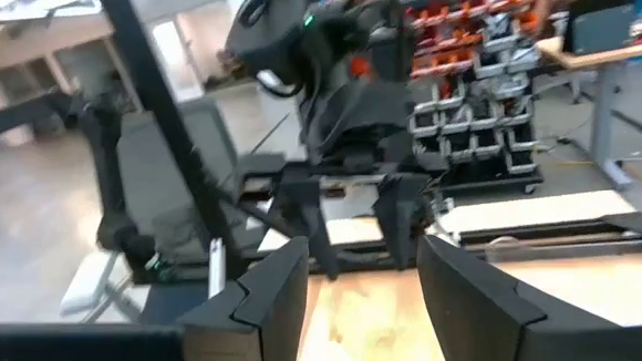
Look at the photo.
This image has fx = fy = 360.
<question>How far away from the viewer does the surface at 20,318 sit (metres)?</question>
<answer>Approximately 2.167 metres</answer>
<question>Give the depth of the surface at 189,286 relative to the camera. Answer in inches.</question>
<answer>Approximately 31.1 inches</answer>
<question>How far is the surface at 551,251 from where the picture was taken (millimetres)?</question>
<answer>Approximately 574 millimetres</answer>
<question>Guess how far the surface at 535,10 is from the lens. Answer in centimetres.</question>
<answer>Approximately 180.2 centimetres</answer>
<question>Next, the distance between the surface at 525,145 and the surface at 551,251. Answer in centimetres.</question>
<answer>Approximately 170.8 centimetres</answer>
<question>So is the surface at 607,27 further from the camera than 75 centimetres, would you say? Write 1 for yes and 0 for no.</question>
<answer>1</answer>
